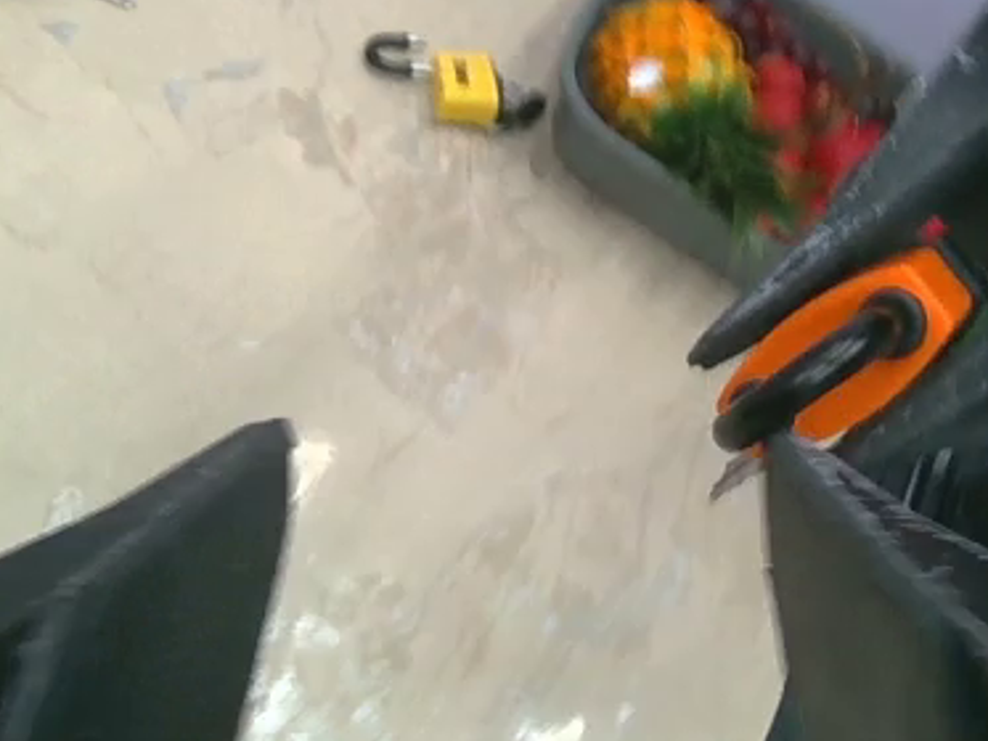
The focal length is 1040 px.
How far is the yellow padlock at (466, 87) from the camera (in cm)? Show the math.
Actual size ≈ 11.4 cm
Opposite edges: (365, 63), (543, 106)
Apparent size = √((543 − 365)² + (106 − 63)²) = 183 px
Distance = focal length × actual size / apparent size = 1040 × 11.4 / 183 = 64.8 cm
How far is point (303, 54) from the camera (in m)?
0.626
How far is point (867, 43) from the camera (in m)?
0.769
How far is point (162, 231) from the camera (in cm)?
52.4
